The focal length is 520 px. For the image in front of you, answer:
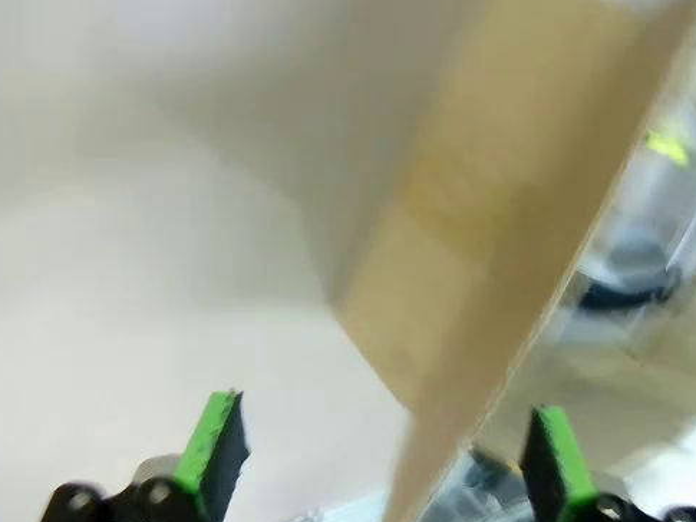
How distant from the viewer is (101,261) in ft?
0.86

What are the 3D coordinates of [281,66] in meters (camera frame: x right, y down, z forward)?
(-0.034, -0.100, 0.252)

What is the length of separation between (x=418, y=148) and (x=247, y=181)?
108 mm

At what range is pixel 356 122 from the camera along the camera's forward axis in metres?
0.29

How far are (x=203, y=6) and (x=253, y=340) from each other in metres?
0.21

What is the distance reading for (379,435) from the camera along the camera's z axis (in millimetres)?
491

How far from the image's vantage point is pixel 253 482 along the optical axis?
1.429ft

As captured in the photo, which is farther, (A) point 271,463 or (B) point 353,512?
(B) point 353,512

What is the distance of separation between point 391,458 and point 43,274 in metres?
0.41

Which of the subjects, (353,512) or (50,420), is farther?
(353,512)

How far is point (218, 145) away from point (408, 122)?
0.12 meters

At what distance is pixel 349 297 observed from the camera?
362 mm

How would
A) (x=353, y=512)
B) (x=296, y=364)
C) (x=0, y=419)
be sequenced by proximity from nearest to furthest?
(x=0, y=419), (x=296, y=364), (x=353, y=512)

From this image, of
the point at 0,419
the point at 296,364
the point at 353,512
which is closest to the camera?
the point at 0,419

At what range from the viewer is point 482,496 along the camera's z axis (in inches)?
45.30

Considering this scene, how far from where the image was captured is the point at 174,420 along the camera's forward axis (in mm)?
348

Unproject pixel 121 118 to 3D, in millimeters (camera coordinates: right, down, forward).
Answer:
(-108, -69, 227)

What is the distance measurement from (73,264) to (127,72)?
107mm

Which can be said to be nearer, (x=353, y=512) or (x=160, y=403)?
(x=160, y=403)

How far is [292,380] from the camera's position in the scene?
385mm

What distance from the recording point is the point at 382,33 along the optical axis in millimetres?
267

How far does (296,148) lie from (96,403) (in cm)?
20.9

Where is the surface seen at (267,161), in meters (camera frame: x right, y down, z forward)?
(-0.044, -0.055, 0.279)
